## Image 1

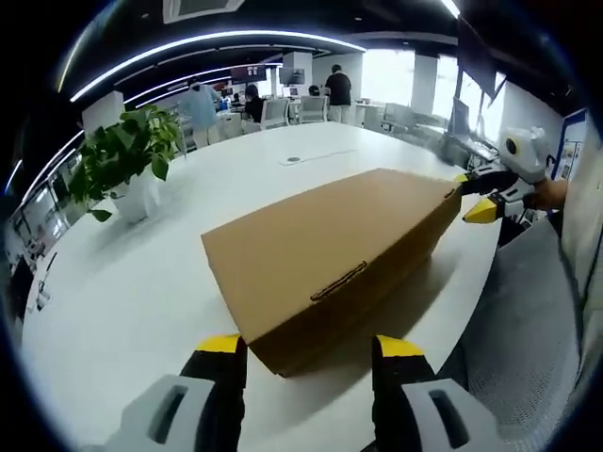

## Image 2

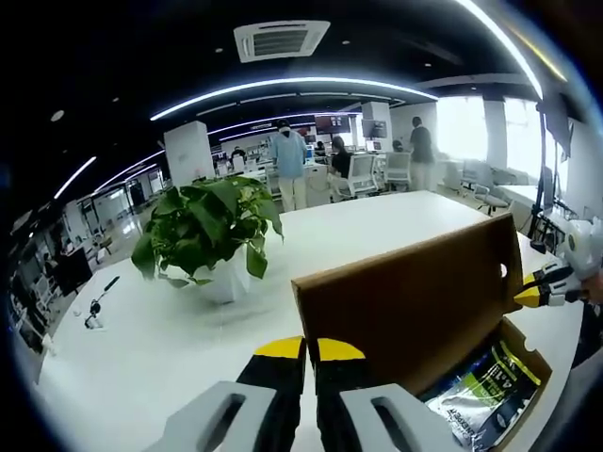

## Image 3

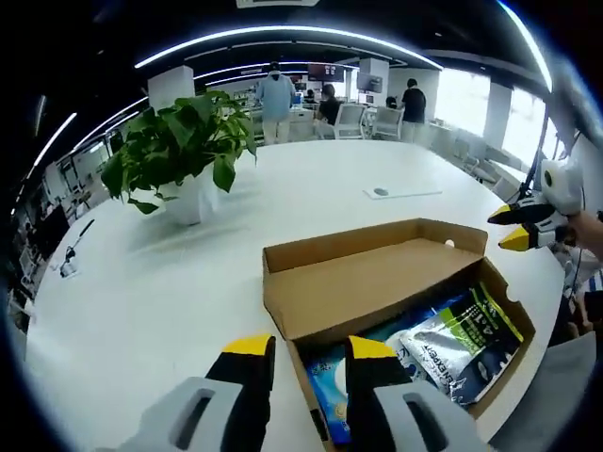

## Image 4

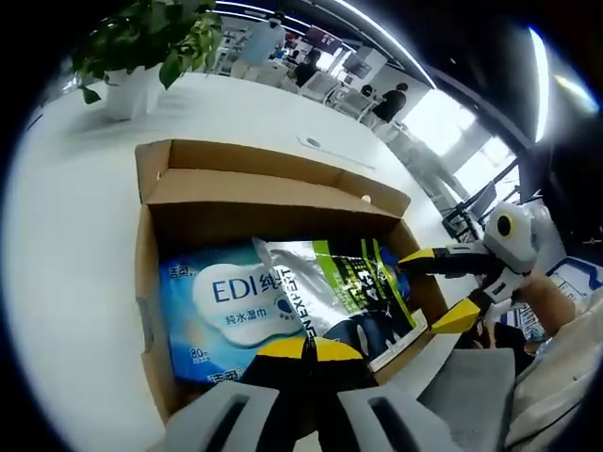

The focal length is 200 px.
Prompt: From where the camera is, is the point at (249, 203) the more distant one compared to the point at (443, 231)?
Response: no

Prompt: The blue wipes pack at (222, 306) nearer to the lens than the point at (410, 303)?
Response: yes

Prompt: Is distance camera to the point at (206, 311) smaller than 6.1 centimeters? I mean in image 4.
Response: no

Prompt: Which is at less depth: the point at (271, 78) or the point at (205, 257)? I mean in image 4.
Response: the point at (205, 257)

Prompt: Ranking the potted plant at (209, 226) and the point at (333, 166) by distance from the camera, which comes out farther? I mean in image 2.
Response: the point at (333, 166)

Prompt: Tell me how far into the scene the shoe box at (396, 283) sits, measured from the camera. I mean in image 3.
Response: 20.8 centimeters

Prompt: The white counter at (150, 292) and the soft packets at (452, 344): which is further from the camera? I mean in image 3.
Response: the white counter

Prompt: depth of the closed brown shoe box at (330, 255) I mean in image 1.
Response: 12.9 centimeters

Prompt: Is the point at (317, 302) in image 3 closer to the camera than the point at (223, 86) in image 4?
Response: yes

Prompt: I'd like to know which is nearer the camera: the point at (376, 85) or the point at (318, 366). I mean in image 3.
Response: the point at (318, 366)

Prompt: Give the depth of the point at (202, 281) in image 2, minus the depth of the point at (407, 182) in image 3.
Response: -21.0 centimeters

